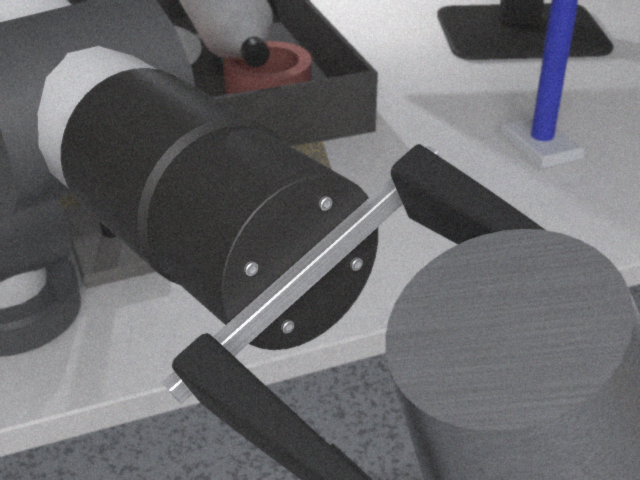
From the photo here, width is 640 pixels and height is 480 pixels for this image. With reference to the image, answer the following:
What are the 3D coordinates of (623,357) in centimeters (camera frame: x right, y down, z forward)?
(6.3, 2.4, 19.0)

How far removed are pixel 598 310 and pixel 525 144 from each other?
0.83 metres

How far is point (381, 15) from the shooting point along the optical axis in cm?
133.6

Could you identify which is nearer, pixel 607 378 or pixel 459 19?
pixel 607 378

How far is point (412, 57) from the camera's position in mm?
1220

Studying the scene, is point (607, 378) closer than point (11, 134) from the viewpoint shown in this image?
Yes

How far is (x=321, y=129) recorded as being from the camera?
1030 mm

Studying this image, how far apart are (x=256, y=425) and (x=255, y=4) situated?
847mm

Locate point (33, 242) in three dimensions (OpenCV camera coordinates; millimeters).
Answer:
(-227, 2, 723)

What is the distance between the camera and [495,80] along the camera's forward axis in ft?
3.82

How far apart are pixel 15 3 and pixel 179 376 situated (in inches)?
10.06

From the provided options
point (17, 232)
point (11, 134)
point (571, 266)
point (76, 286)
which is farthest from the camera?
point (76, 286)

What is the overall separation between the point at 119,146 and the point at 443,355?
0.19 meters

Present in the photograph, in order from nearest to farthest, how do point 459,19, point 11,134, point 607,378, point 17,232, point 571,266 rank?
1. point 607,378
2. point 571,266
3. point 11,134
4. point 17,232
5. point 459,19

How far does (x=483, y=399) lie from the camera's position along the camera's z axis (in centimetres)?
19.6

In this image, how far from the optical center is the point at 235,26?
102.6 cm

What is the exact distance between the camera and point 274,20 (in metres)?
1.31

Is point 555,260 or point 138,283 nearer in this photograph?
point 555,260

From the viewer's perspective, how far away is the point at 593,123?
1074 mm

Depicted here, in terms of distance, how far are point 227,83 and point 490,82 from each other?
33.4cm

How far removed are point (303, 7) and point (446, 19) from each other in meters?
0.23

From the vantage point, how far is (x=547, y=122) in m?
0.99

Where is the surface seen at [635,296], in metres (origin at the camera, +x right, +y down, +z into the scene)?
(0.655, 0.117, 1.900)
